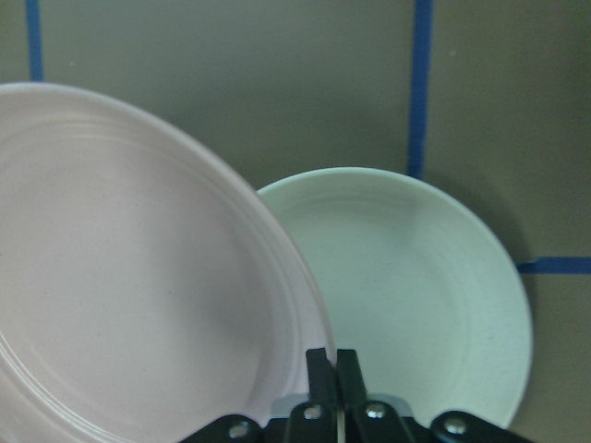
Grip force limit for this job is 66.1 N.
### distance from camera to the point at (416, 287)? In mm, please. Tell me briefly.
The camera is 254 mm from the point at (416, 287).

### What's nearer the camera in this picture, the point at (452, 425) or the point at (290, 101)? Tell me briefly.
the point at (452, 425)

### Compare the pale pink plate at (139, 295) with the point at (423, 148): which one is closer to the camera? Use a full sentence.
It looks like the pale pink plate at (139, 295) is nearer.

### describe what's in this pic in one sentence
A pale pinkish-white plate at the black gripper's fingers partly overlaps a pale mint-green plate on a grey-green surface with blue tape lines.

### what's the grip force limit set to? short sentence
The grip force limit is 66.1 N.

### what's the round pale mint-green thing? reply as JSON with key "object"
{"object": "plate"}

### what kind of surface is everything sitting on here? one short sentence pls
A dull grey-green surface marked with strips of blue tape.

